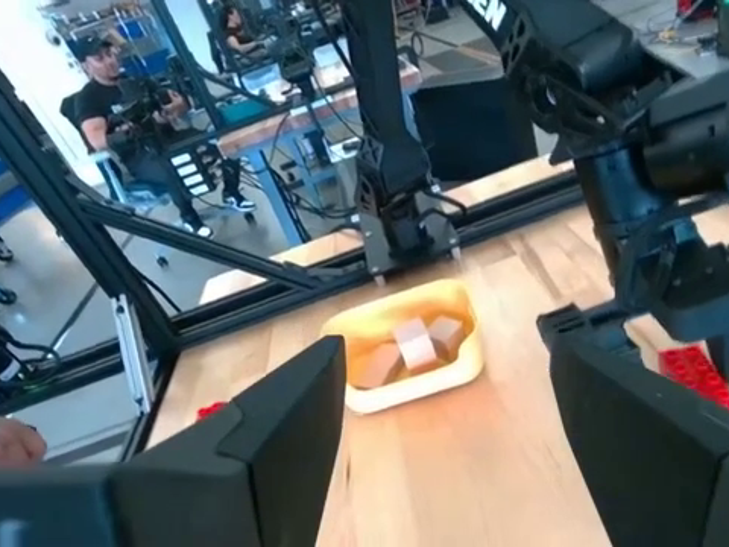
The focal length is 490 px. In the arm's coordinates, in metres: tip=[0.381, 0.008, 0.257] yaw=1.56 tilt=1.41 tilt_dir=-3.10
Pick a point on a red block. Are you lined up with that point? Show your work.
Red block: at (687, 366)
Spot straight below the gripper: below the image
Offset right in the image ≈ 0.137 m
Offset up in the image ≈ 0.205 m
Image right, in the arm's axes = (cos(yaw), sin(yaw)) = (cos(1.56), sin(1.56)) = (0.011, 1.000)
Image up, in the arm's axes = (-sin(yaw), cos(yaw)) = (-1.000, 0.011)
Move = offset right × image right + offset up × image up = 0.137 × (0.011, 1.000) + 0.205 × (-1.000, 0.011) = (-0.203, 0.139) m
Goal = tip + move = (0.381, 0.008) + (-0.203, 0.139) = (0.178, 0.147) m
Length of the move = √((-0.203)² + 0.139²) = 0.246 m
Lined up (within 0.02 m)? 0.246 ≥ 0.02, so no
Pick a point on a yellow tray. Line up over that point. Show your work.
Yellow tray: at (366, 324)
Spot straight below the gripper: below the image
Offset right in the image ≈ -0.127 m
Offset up in the image ≈ 0.332 m
Image right, in the arm's axes = (cos(yaw), sin(yaw)) = (cos(1.56), sin(1.56)) = (0.011, 1.000)
Image up, in the arm's axes = (-sin(yaw), cos(yaw)) = (-1.000, 0.011)
Move = offset right × image right + offset up × image up = -0.127 × (0.011, 1.000) + 0.332 × (-1.000, 0.011) = (-0.333, -0.123) m
Goal = tip + move = (0.381, 0.008) + (-0.333, -0.123) = (0.048, -0.115) m
Length of the move = √((-0.333)² + (-0.123)²) = 0.355 m
Already lined up (within 0.02 m)? 0.355 ≥ 0.02, so no
